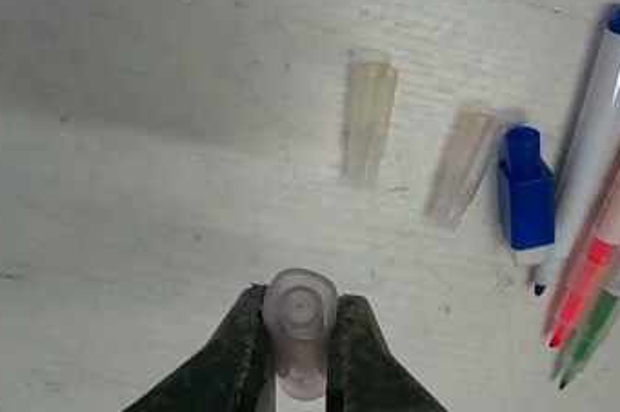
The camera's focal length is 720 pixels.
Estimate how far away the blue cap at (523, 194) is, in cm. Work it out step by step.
Actual size ≈ 1.4 cm
Edges: (500, 196), (555, 192)
Apparent size = sqrt((555 - 500)^2 + (196 - 192)^2) = 55 px
Depth = focal length * actual size / apparent size = 720 * 1.4 / 55 = 18.3 cm
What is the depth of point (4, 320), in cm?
20.5
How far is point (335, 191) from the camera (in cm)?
19.3
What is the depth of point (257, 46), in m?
0.167
